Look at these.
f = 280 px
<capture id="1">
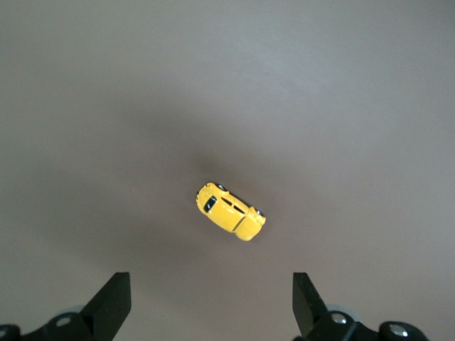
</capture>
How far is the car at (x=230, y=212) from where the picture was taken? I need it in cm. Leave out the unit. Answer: 38.0
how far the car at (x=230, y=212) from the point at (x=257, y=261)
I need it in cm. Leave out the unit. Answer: 11.4
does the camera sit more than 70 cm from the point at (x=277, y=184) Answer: no
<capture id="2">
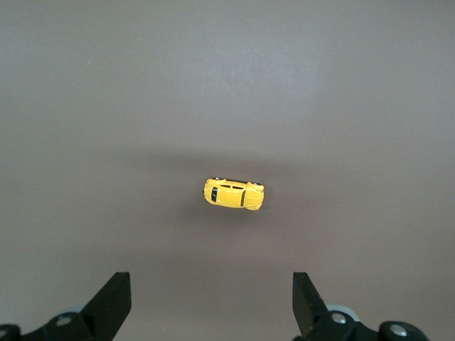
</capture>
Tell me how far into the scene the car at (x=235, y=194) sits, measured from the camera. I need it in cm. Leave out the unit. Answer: 46.5
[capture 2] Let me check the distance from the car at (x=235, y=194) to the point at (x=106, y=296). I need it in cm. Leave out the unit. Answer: 34.8
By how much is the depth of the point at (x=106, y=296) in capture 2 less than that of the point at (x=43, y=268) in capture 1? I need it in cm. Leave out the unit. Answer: 34.0
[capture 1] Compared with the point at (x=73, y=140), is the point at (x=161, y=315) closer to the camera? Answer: no
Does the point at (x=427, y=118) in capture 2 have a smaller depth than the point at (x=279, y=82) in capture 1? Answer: no
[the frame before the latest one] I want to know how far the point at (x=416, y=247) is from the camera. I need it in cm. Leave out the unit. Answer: 41.8
